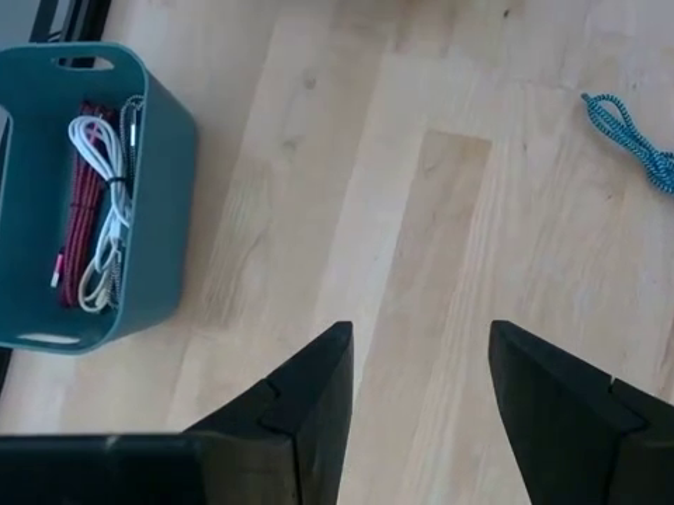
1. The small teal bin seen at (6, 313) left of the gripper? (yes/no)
yes
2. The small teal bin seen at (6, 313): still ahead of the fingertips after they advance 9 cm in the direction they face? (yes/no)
yes
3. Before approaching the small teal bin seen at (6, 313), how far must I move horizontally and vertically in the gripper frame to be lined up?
left 27.9 cm, down 9.4 cm
